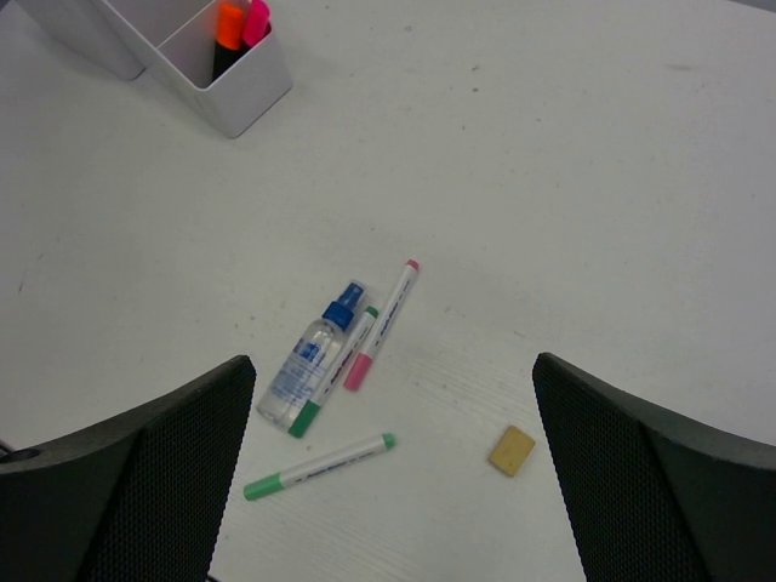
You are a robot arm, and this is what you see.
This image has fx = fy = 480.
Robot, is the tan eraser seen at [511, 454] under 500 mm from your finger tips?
Yep.
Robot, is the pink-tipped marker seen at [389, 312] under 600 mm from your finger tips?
Yep.
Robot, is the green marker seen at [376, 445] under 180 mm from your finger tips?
Nope.
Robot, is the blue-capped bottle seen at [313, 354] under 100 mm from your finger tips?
Nope.
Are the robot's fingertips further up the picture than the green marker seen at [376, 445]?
Yep.
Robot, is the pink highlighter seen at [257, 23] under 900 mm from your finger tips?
Yep.
